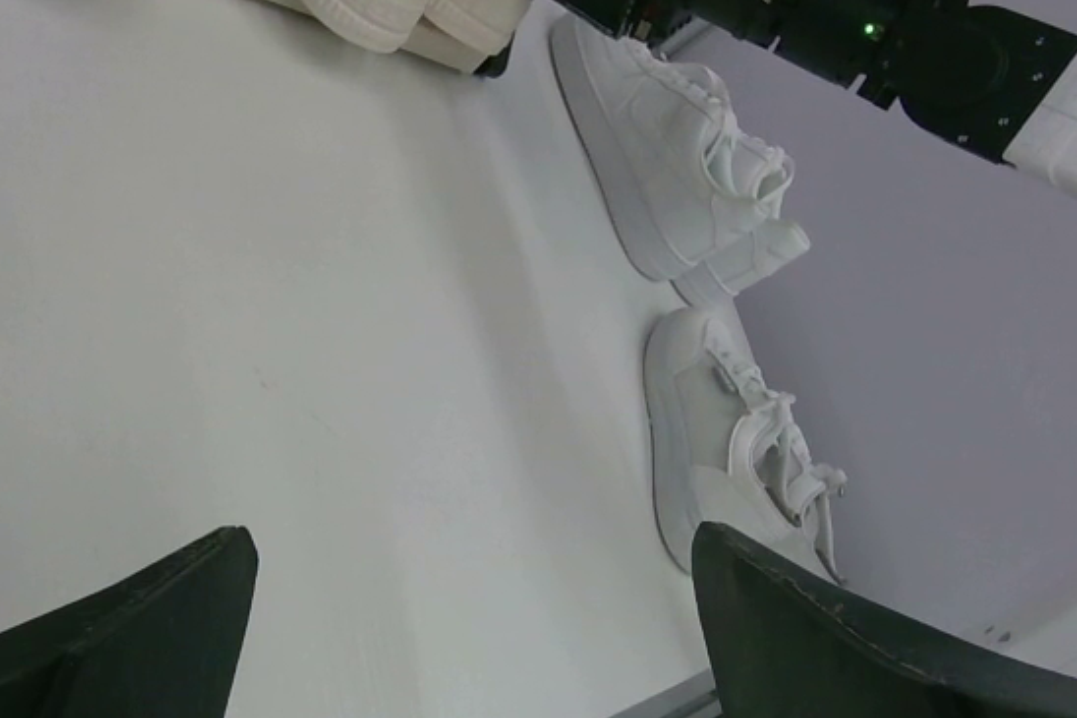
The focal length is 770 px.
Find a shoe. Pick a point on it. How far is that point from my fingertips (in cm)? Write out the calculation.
Where the fingertips would meet: at (471, 545), depth ≈ 14.9 cm
Shoe: at (688, 183), depth ≈ 63.2 cm
Ahead = object depth - fingertip depth = 63.2 - 14.9 = 48.3 cm
Right of the fingertips ≈ 18.3 cm
Down from the fingertips ≈ -23.6 cm
Straight-line distance = √(ahead² + right² + down²) = √(48.3² + 18.3² + (-23.6)²) = 56.8 cm
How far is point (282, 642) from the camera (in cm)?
31.0
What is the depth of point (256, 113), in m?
0.402
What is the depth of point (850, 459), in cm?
81.8
